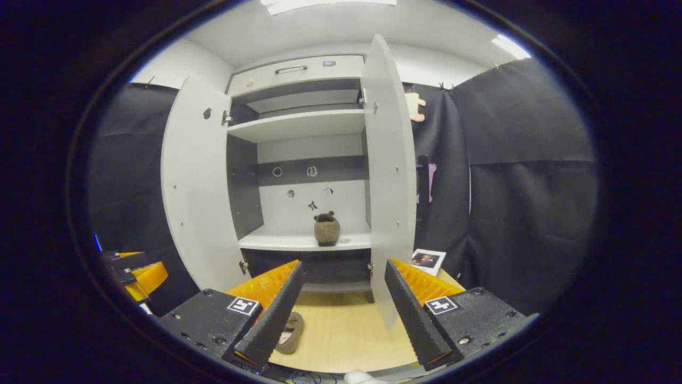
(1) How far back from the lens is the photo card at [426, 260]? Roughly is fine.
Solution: 70 centimetres
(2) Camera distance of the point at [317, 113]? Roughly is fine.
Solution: 45 centimetres
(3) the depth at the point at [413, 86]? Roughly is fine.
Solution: 94 centimetres
